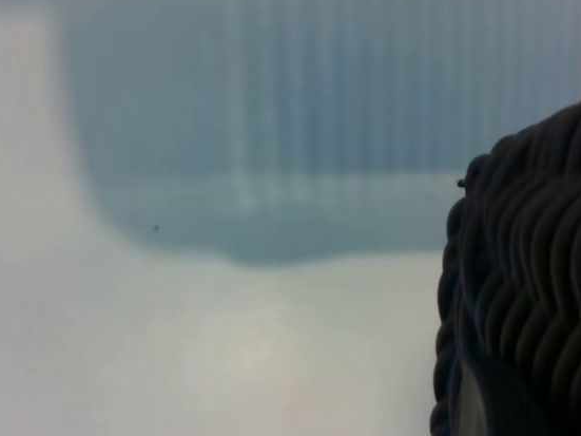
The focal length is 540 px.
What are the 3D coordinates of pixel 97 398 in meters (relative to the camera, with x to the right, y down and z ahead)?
(-0.118, 0.110, 0.336)

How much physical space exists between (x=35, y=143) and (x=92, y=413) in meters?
0.17

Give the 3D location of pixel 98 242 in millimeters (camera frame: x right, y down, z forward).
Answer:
(-109, 14, 310)

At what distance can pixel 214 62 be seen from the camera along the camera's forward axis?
299 mm

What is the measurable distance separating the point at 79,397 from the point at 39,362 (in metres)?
0.03

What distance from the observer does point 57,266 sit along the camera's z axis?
0.31 metres

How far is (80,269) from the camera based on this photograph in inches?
12.29

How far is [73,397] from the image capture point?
1.087 ft

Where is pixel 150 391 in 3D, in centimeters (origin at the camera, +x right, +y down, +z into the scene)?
(-8.8, 10.8, 34.3)

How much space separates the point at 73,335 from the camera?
1.054 ft

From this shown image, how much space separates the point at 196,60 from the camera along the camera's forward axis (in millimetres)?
296

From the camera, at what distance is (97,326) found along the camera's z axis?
1.063 ft

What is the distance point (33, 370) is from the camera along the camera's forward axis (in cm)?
32.0

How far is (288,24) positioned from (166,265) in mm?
155

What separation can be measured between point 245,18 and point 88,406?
0.812 ft

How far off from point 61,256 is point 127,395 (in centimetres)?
9.8

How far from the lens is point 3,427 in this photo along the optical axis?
0.32m
